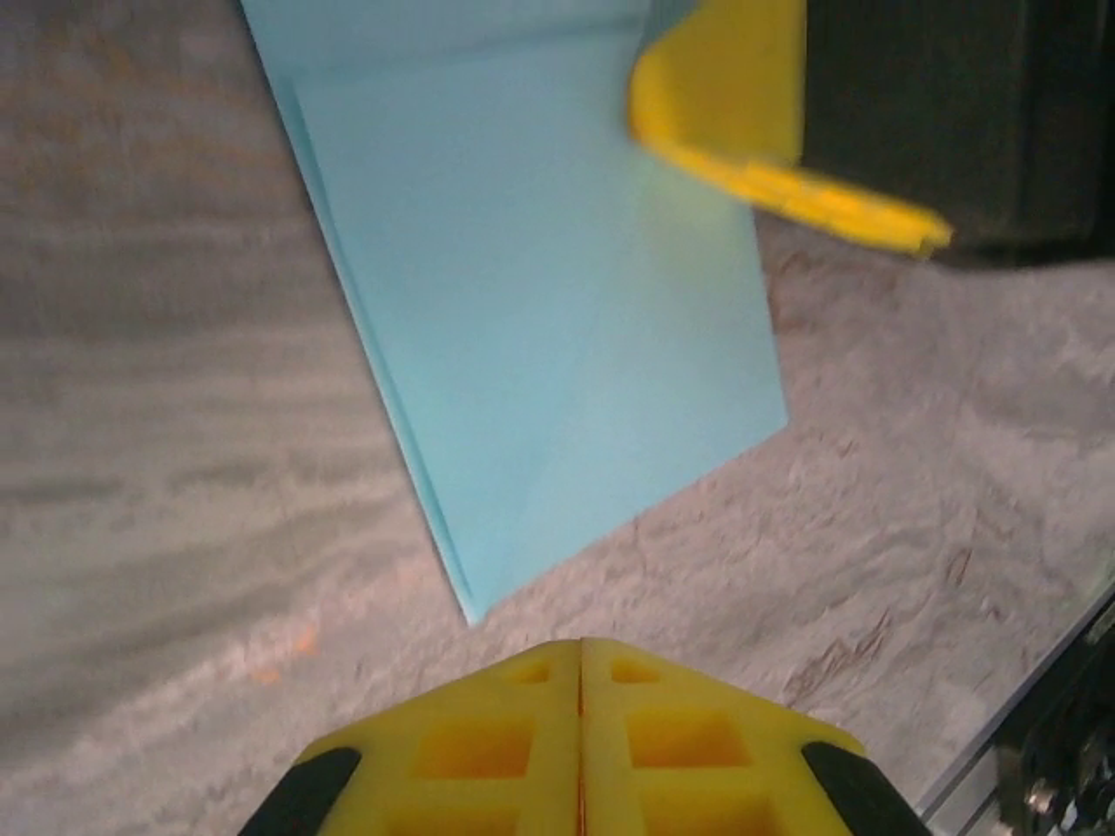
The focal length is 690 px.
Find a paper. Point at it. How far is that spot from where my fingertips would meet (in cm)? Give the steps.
Where the fingertips would meet: pixel (575, 676), depth ≈ 9.3 cm
Paper: pixel (560, 300), depth ≈ 13.5 cm
Ahead = object depth - fingertip depth = 13.5 - 9.3 = 4.2 cm
Right of the fingertips ≈ -0.3 cm
Down from the fingertips ≈ -5.8 cm
Straight-line distance = √(ahead² + right² + down²) = √(4.2² + (-0.3)² + (-5.8)²) = 7.2 cm
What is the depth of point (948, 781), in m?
0.265
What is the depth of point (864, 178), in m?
0.106
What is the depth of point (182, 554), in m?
0.104
